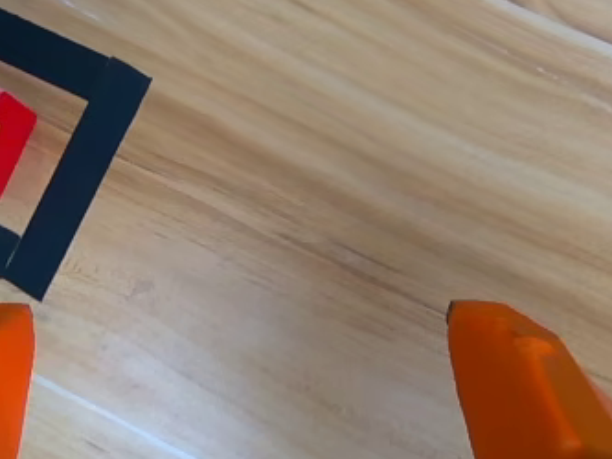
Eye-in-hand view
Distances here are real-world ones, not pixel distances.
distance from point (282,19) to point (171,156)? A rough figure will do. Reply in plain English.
Best guess: 3 inches.
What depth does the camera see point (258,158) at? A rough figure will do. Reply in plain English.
The depth is 12 inches.
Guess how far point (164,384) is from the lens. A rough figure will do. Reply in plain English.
Depth: 11 inches.
